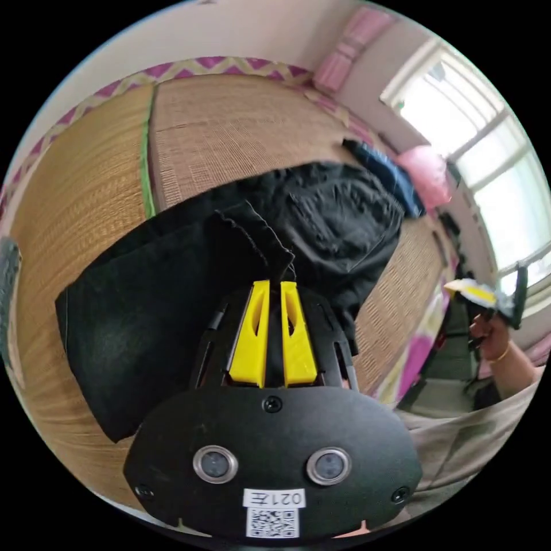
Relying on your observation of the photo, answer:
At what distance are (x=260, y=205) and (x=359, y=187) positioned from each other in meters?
0.275

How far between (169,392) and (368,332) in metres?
0.340

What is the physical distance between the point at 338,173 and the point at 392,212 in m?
0.184

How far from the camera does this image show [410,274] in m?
0.377

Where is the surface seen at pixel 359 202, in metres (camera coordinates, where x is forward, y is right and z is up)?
(0.329, 0.195, 0.184)

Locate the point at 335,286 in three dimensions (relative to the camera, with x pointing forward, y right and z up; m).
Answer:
(0.260, 0.098, -0.010)

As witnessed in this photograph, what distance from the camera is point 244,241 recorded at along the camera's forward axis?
212 mm

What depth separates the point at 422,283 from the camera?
398mm

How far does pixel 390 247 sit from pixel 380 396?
343 millimetres

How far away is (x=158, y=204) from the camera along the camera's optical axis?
0.209 m

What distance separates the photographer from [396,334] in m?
0.305

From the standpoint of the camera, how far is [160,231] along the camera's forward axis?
18.7 centimetres

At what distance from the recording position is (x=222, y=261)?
0.204m

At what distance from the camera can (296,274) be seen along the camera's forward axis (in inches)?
9.52

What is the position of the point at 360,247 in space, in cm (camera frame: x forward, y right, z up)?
(29.6, 16.7, 6.6)

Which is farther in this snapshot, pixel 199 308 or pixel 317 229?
pixel 317 229

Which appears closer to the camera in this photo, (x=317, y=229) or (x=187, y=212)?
(x=187, y=212)

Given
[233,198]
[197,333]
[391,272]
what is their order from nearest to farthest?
[197,333] < [233,198] < [391,272]

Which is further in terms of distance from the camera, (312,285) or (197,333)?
(312,285)

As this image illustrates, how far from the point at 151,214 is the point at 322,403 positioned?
308 mm

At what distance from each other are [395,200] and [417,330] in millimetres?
388

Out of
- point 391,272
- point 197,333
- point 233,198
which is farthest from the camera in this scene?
point 391,272

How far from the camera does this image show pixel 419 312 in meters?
0.361
